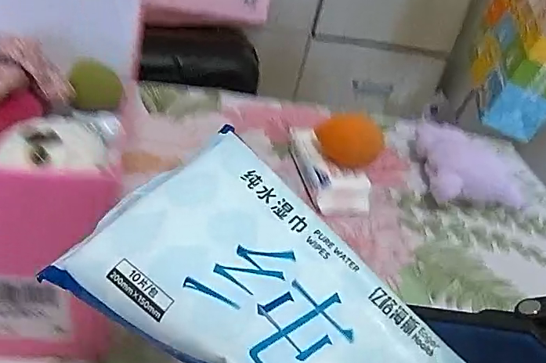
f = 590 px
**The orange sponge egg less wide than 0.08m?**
Yes.

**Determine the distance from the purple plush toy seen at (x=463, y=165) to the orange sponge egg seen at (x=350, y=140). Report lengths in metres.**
~0.108m.

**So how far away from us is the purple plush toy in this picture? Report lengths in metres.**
~0.467m.

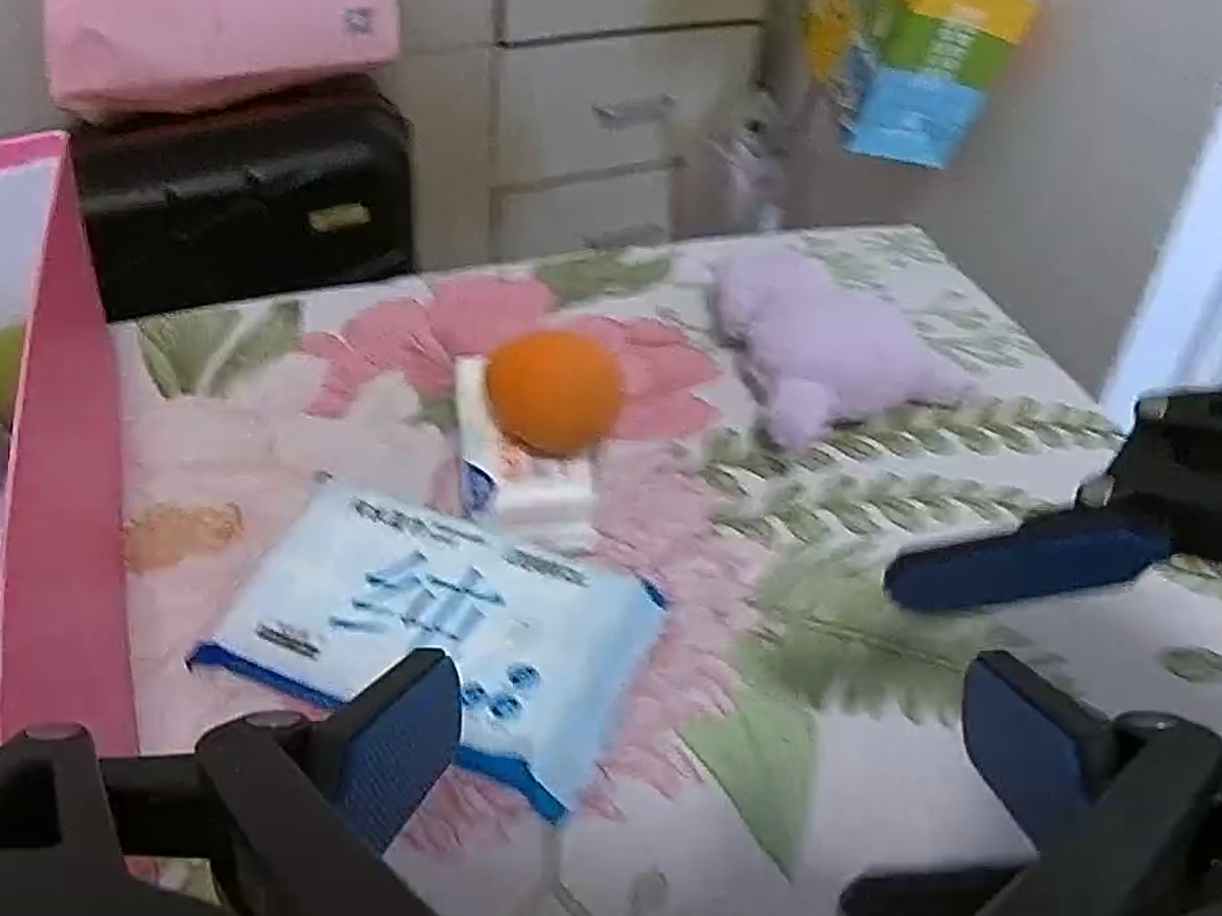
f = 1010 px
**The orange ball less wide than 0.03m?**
No.

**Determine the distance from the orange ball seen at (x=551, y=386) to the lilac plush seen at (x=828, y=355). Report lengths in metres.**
~0.115m.

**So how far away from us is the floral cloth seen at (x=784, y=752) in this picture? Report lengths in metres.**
~0.287m.

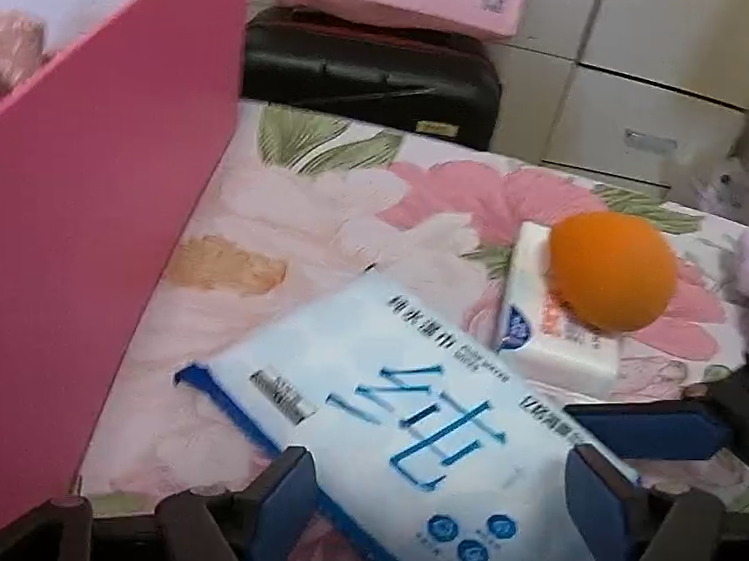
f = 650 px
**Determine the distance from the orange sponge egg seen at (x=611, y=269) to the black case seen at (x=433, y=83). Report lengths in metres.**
~0.589m.

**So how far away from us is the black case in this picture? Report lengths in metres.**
~0.738m.

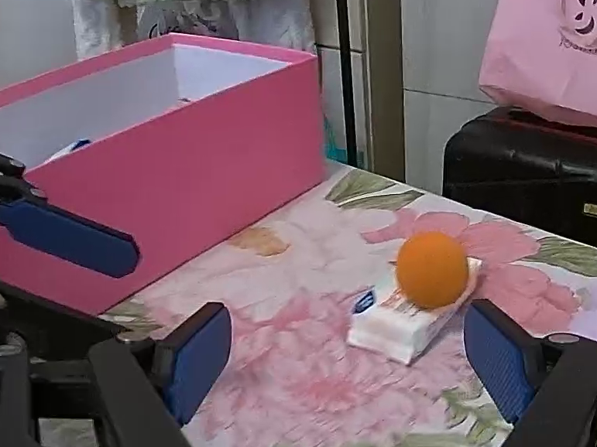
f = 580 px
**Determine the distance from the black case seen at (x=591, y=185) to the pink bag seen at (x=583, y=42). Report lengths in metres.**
~0.219m.

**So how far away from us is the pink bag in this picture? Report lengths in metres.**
~0.809m.

